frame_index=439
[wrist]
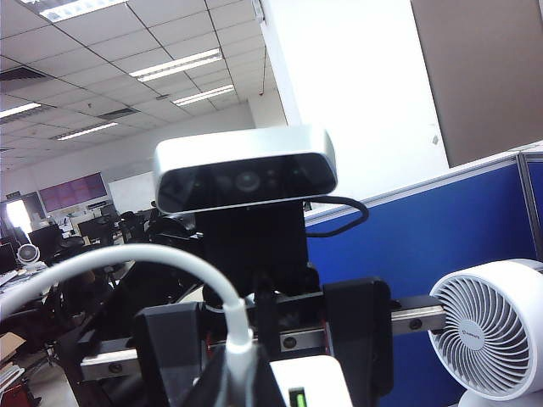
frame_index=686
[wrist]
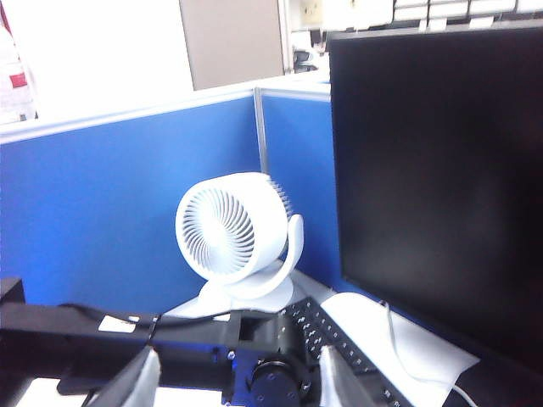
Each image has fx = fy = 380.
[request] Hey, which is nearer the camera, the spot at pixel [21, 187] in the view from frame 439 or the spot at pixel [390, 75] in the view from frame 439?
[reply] the spot at pixel [390, 75] in the view from frame 439
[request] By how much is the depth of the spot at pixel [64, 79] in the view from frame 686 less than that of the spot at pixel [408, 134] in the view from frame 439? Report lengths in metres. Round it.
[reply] 0.4 m
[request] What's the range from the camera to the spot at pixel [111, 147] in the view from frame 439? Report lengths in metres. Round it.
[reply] 6.2 m
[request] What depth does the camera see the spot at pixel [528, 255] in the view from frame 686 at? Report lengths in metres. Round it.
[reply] 0.4 m
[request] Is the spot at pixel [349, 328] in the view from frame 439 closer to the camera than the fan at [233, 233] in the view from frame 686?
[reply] yes
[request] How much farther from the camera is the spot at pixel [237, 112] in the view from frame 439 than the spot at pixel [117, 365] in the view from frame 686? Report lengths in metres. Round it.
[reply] 6.1 m
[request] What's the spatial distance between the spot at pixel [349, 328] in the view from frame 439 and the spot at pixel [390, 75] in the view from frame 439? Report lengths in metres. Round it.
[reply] 2.2 m
